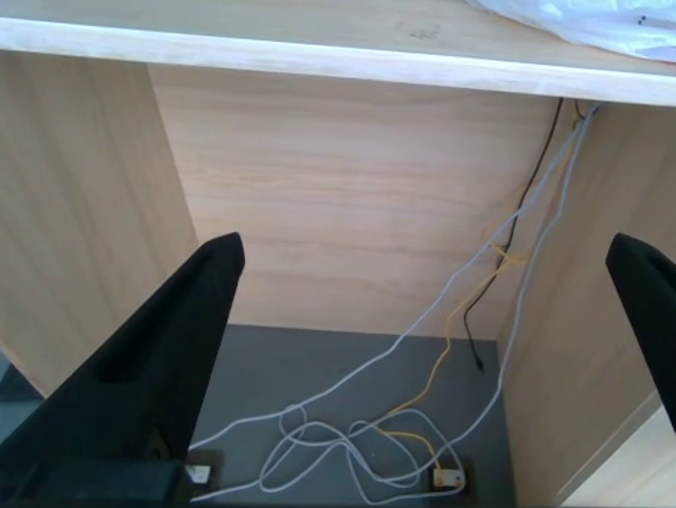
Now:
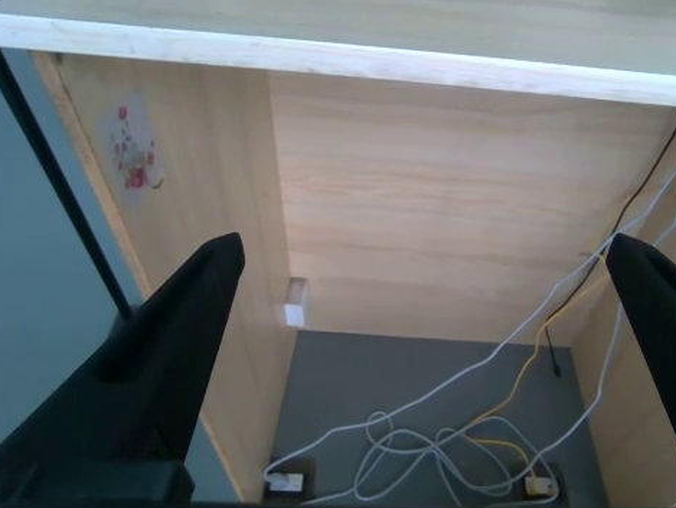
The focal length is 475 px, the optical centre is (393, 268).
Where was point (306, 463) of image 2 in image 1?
[212, 455]
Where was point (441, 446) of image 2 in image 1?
[352, 438]
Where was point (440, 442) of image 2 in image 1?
[352, 434]
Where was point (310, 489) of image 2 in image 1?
[216, 481]
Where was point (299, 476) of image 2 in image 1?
[205, 468]
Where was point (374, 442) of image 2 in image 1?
[285, 434]
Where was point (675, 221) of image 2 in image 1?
[564, 212]
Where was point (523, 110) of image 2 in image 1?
[406, 100]
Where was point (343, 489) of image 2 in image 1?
[249, 481]
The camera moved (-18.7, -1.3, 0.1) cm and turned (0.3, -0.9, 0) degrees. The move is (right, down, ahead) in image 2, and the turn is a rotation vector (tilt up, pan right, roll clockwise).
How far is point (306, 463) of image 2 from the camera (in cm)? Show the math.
Same point in image 1: (212, 455)
Lens distortion: small
Without the rotation = (212, 455) rotated by (-0.3, 0.9, 0) degrees = (220, 457)
Shift in x = 220 − 306 = -86 px
Pixels from centre = 220 − 393 = -173 px
Depth = (focal length × move right − pixels from centre × move ahead) ÷ shift = (475 × (-18.7) − (-173) × 0.1) ÷ (-86) = (-8882.5 − (-17.3)) ÷ (-86) = -8865.2 ÷ (-86) = 103.1 cm
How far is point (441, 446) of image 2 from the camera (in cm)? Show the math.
Same point in image 1: (352, 438)
Lens distortion: small
Without the rotation = (352, 438) rotated by (-0.3, 0.9, 0) degrees = (359, 441)
Shift in x = 359 − 441 = -82 px
Pixels from centre = 359 − 393 = -34 px
Depth = (focal length × move right − pixels from centre × move ahead) ÷ shift = (475 × (-18.7) − (-34) × 0.1) ÷ (-82) = (-8882.5 − (-3.4)) ÷ (-82) = -8879.1 ÷ (-82) = 108.3 cm
